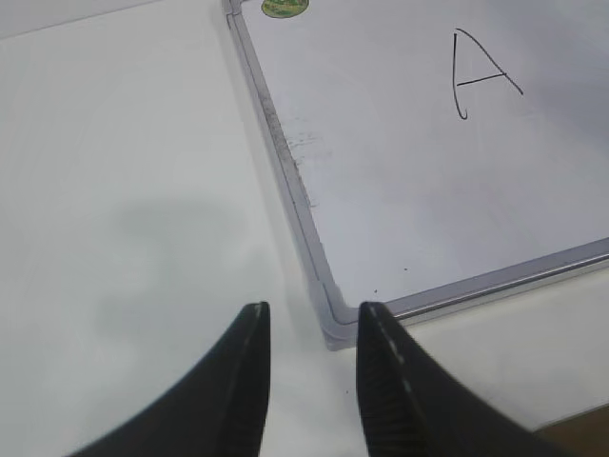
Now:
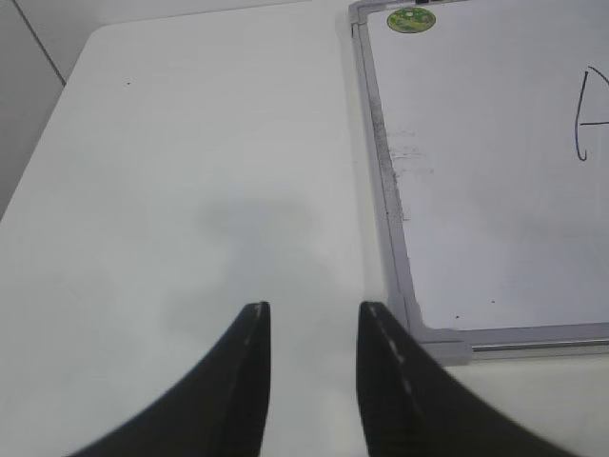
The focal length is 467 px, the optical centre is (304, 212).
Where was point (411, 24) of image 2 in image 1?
[286, 8]
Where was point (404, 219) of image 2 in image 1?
[312, 206]
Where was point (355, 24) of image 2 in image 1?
[229, 15]
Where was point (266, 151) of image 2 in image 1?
[160, 161]
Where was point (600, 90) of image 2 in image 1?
[471, 50]
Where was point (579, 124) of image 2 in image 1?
[456, 84]
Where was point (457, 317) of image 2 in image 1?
[375, 291]
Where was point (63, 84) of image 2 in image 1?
out of view
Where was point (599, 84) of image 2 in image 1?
[469, 44]
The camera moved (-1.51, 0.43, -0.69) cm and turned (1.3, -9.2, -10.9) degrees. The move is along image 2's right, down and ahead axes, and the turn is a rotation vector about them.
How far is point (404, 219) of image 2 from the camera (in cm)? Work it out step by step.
In image 1: (312, 206)
Lens distortion: small
Corrected for the turn = (312, 206) rotated by (-1.3, 9.2, 10.9) degrees = (387, 225)
Parallax in x = 387 - 404 = -17 px
Pixels from centre = 387 - 304 = 83 px
Depth = (focal length * move right - pixels from centre * move ahead) / parallax = (467 * (-1.51) - 83 * (-0.69)) / (-17) = (-705.17 - (-57.27)) / (-17) = -647.9 / (-17) = 38.1 cm
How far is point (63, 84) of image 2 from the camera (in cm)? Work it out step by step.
In image 1: out of view, so can't triangulate
Depth by eye: about 59.1 cm
